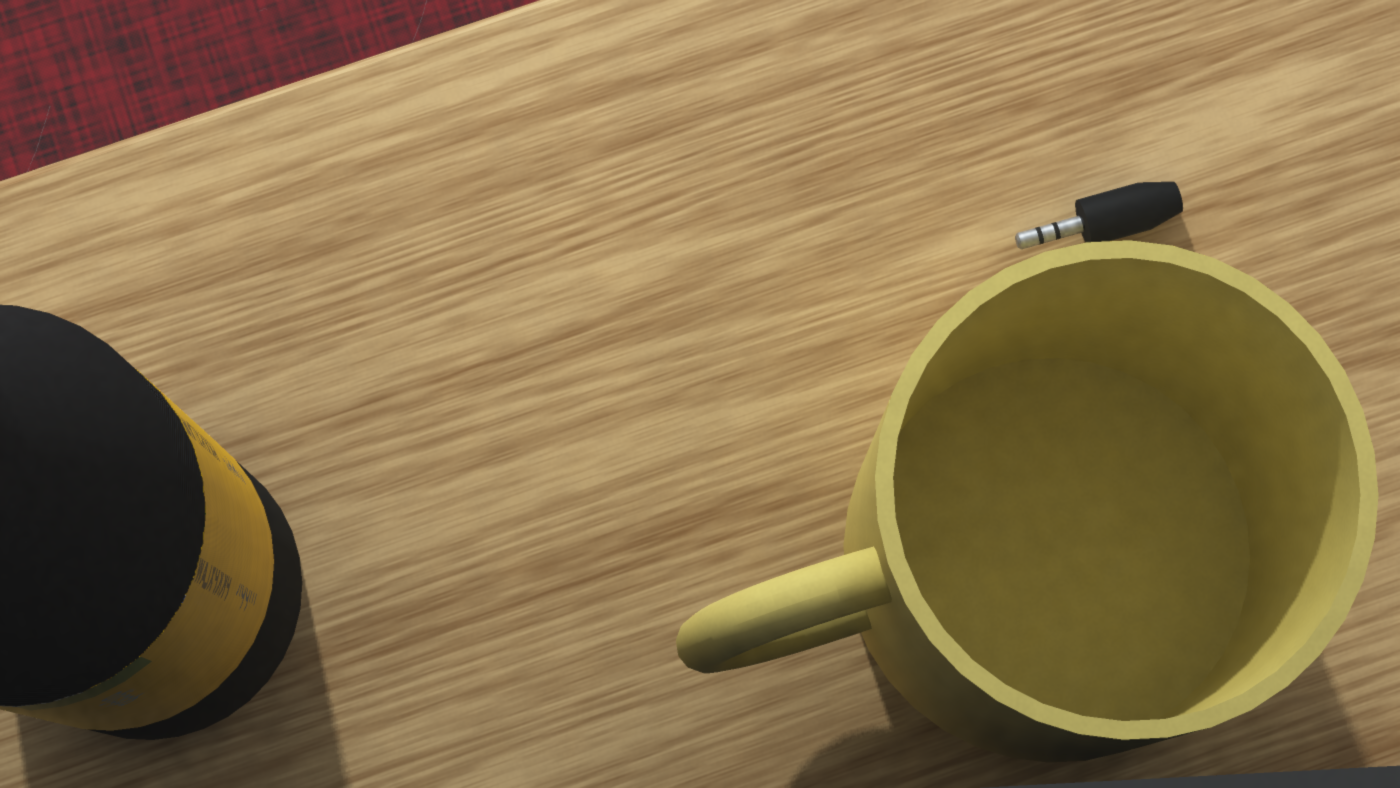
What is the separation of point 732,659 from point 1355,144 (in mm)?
174

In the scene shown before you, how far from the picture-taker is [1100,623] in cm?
56.2

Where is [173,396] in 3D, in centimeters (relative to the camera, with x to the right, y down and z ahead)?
(-10.6, 0.1, 57.3)

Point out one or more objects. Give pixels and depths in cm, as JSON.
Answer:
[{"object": "mug", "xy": [1090, 511], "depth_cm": 56.6}]

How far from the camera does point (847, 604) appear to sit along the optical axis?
0.48 meters

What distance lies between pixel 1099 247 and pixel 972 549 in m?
0.10

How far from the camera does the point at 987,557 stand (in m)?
0.56

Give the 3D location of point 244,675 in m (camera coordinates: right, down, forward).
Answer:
(-0.086, 0.053, 0.537)

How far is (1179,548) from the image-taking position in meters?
0.56

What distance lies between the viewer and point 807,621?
48.2cm

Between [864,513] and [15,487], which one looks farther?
[864,513]

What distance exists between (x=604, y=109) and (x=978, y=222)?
80mm

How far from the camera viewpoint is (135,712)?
1.631 ft

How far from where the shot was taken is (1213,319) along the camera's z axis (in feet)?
1.65

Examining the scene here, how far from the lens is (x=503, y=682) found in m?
0.56

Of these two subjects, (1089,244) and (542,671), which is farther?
(542,671)

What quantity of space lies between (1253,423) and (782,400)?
9.6 centimetres

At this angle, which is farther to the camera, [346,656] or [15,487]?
[346,656]
